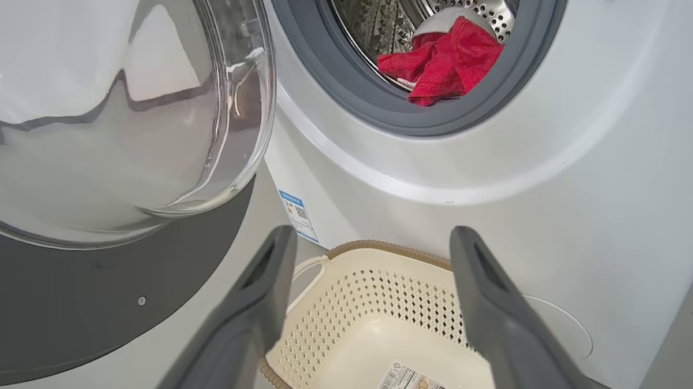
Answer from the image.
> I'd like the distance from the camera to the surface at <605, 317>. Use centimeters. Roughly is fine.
The camera is 37 centimeters from the surface at <605, 317>.
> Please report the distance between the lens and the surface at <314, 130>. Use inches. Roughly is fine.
21 inches, roughly.
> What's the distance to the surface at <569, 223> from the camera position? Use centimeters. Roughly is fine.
34 centimeters from the camera.
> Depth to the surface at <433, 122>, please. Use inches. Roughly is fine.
15 inches or so.
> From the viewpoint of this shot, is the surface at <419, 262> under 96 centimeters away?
Yes.
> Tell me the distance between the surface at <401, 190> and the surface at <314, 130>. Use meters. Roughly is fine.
~0.15 meters
